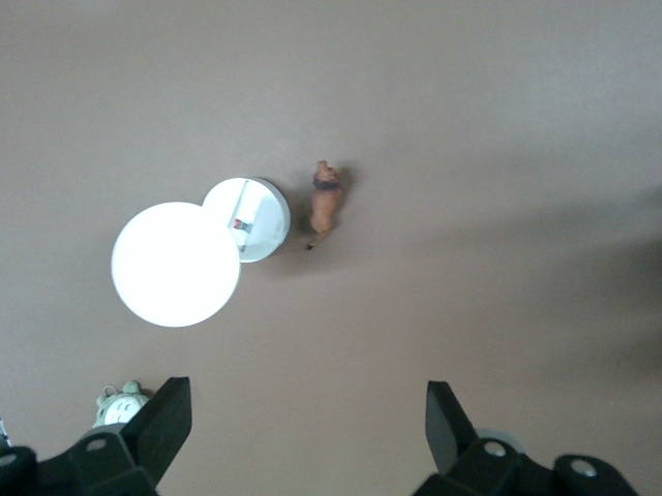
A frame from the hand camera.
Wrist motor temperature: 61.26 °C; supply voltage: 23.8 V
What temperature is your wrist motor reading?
61.26 °C
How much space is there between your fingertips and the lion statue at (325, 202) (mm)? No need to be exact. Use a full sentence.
The lion statue at (325, 202) is located 363 mm from the end effector's fingertips.
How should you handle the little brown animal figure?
Grip it gently around the body and avoid pulling on its thin tail.
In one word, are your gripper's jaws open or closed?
Open
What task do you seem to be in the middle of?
Sorting or picking up small objects
